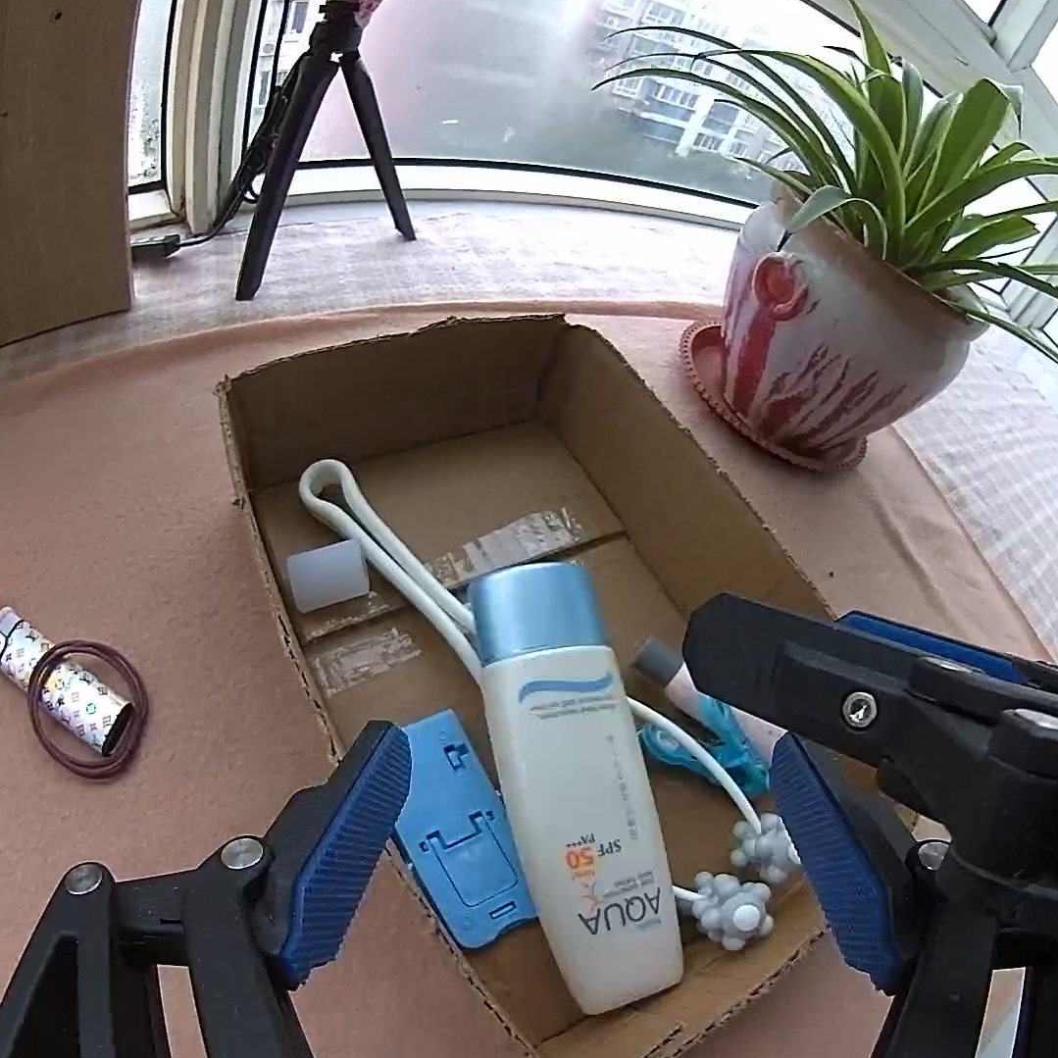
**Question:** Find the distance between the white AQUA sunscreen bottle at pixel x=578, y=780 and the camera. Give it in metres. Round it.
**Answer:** The depth is 0.16 metres.

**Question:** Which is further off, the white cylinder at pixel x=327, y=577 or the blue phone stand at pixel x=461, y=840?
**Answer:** The white cylinder is further away.

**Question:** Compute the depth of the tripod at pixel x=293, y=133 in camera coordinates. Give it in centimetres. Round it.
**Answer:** Roughly 26 centimetres.

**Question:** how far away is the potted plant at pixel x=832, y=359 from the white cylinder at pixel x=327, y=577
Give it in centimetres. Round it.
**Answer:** That's roughly 27 centimetres.

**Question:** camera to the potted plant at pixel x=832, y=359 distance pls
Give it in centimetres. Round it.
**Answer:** Around 29 centimetres.

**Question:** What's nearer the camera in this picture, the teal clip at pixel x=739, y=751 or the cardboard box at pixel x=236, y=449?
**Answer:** Should be the cardboard box.

